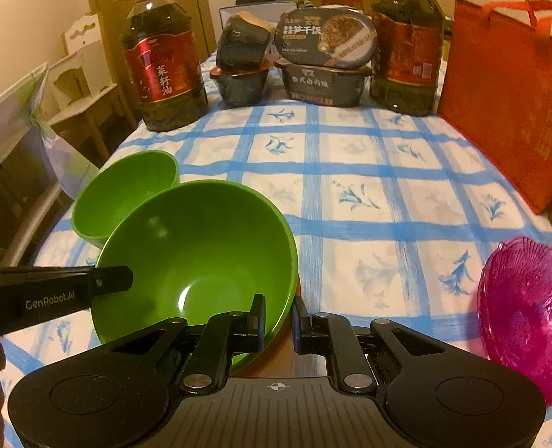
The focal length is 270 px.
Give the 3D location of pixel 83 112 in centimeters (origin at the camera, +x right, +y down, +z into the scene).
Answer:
(-100.5, -59.8, 109.3)

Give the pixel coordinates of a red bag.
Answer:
[512, 92]

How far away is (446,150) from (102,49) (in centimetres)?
175.1

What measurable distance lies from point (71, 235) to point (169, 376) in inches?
16.42

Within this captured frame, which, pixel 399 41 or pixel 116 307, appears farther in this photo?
pixel 399 41

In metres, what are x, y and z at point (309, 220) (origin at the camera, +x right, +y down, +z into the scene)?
(0.039, -0.004, 0.325)

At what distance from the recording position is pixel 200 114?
560mm

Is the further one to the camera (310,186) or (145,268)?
(310,186)

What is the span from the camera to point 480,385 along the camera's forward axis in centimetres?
4.4

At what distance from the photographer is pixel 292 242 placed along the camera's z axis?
0.151m

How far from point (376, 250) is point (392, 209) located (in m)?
0.071

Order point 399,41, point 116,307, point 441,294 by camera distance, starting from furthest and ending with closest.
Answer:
point 399,41 → point 441,294 → point 116,307

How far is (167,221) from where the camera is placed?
0.195 meters

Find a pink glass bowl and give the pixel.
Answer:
[523,319]

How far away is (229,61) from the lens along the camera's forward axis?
478mm

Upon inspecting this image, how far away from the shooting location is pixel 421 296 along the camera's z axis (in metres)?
0.244

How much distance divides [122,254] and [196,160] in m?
0.290

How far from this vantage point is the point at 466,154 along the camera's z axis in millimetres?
397

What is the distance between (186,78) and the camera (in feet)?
1.607
